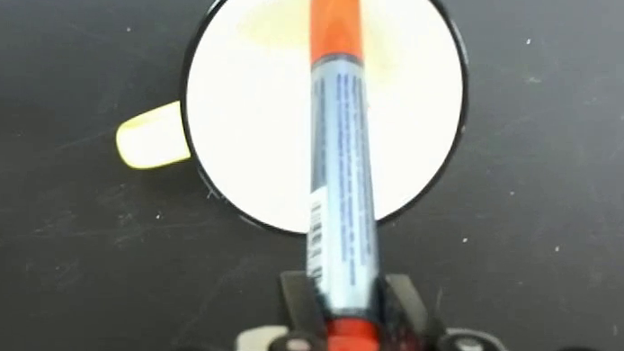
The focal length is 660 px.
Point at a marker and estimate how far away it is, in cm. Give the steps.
Pixel: (343, 163)
Edges: (310, 170), (370, 170)
Size in pixels = 370 - 310 = 60 px
Actual size ~ 1.7 cm
Depth = focal length * actual size / size in pixels = 660 * 1.7 / 60 = 18.7 cm
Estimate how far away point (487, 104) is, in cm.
30.5
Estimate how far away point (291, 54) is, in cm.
23.2
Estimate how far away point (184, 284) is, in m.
0.34
